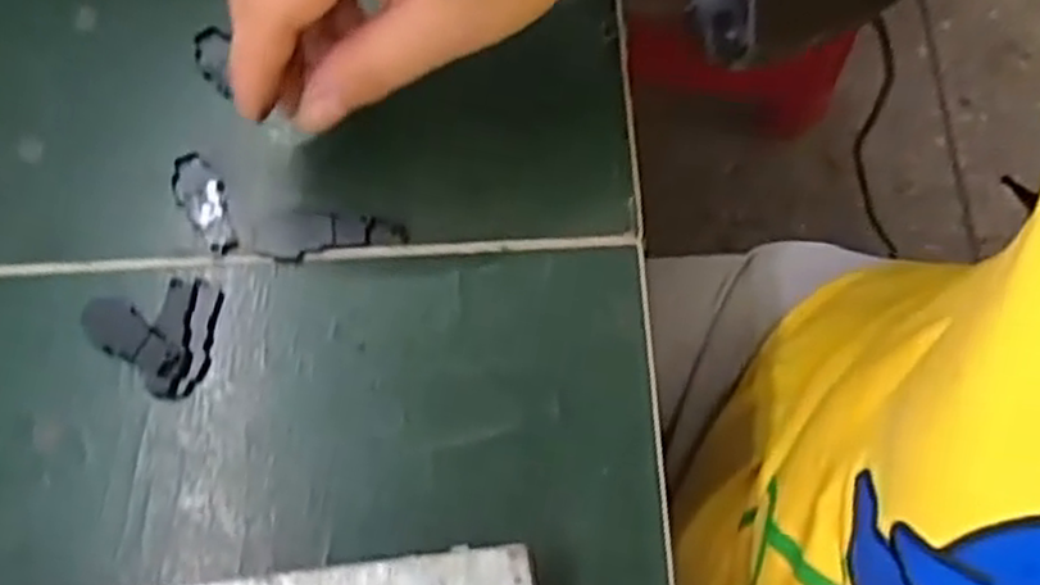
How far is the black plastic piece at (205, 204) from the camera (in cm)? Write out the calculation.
Edge pixels: (189, 153), (218, 255)
True size ~ 3.6 cm
Size in the image = sqrt((218 - 189)**2 + (255 - 153)**2) = 106 px
Focal length ~ 930 px
Distance from the camera = focal length * true size / size in the image = 930 * 3.6 / 106 = 31.6 cm
